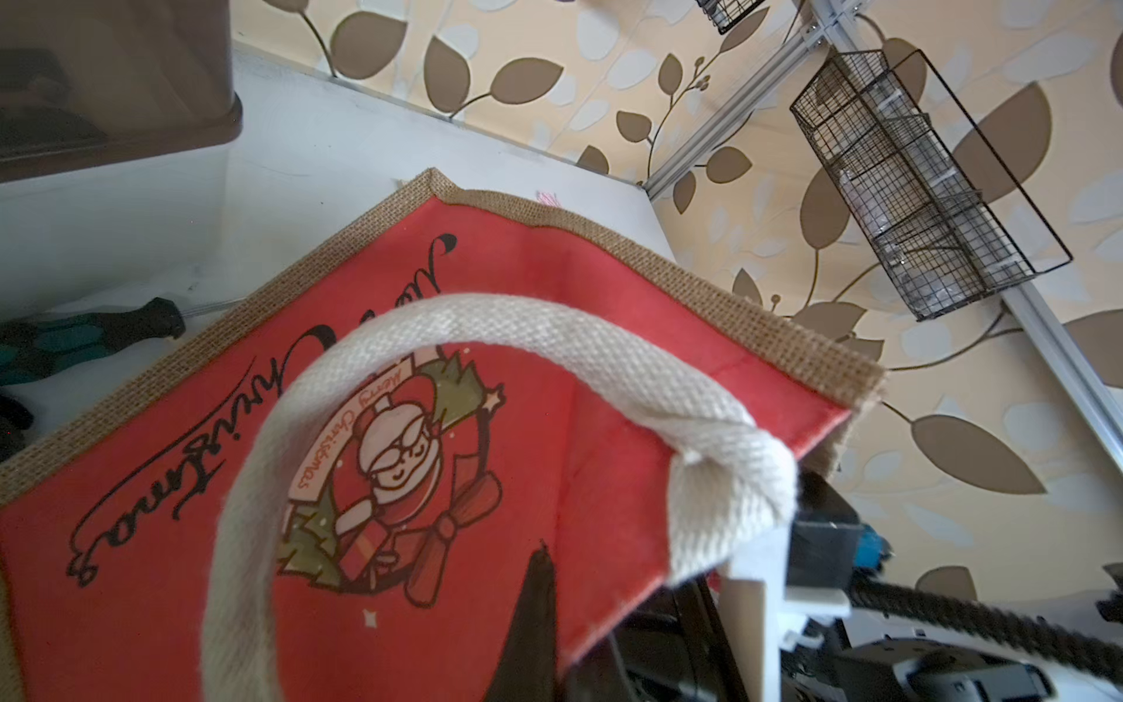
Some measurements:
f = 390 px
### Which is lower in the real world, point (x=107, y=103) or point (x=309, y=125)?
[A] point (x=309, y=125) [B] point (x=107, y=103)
[A] point (x=309, y=125)

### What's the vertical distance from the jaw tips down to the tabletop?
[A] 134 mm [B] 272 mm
[B] 272 mm

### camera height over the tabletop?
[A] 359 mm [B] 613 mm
[A] 359 mm

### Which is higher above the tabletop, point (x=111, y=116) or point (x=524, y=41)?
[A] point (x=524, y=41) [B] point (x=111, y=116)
[B] point (x=111, y=116)

